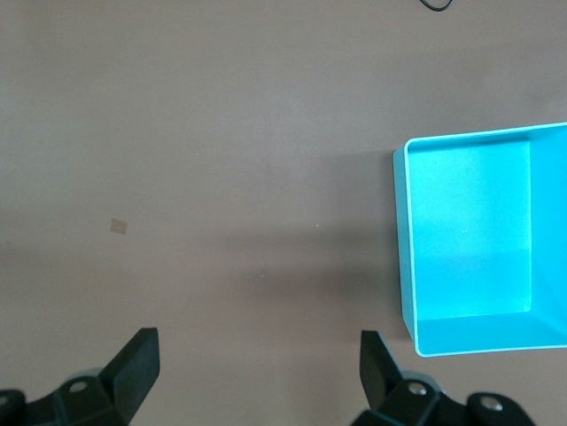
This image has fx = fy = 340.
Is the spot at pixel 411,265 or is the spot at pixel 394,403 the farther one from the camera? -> The spot at pixel 411,265.
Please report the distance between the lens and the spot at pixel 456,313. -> 0.596 m.
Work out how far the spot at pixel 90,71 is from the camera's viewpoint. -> 0.576 m.
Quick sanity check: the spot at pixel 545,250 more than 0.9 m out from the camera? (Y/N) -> N.
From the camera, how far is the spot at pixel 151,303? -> 0.624 m.
